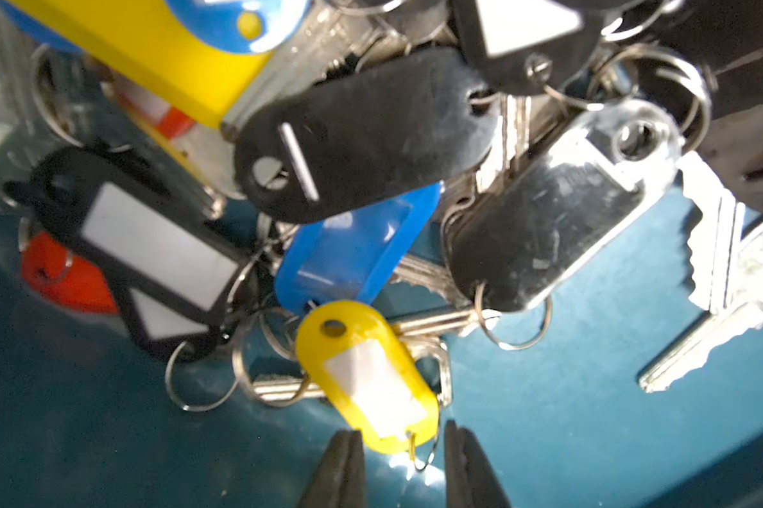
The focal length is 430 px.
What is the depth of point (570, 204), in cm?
8.2
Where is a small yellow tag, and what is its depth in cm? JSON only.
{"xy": [364, 371], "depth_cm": 10.1}
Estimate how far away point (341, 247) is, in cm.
9.0
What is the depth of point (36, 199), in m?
0.088
